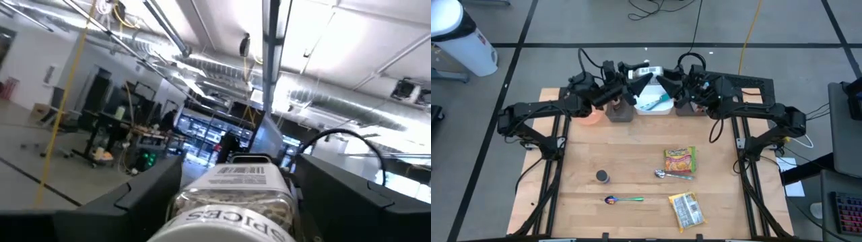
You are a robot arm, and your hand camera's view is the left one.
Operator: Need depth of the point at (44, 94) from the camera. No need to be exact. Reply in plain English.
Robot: Along the camera's viewing axis, the point at (44, 94) is 500 centimeters out.
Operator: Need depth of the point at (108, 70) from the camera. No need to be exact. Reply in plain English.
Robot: Along the camera's viewing axis, the point at (108, 70) is 506 centimeters out.
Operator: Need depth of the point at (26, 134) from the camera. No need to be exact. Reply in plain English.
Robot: Along the camera's viewing axis, the point at (26, 134) is 396 centimeters out.
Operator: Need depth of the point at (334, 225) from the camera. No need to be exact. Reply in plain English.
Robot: Along the camera's viewing axis, the point at (334, 225) is 8 centimeters out.
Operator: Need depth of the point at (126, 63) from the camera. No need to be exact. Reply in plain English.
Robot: Along the camera's viewing axis, the point at (126, 63) is 512 centimeters out.
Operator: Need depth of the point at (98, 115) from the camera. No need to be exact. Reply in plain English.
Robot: Along the camera's viewing axis, the point at (98, 115) is 415 centimeters out.
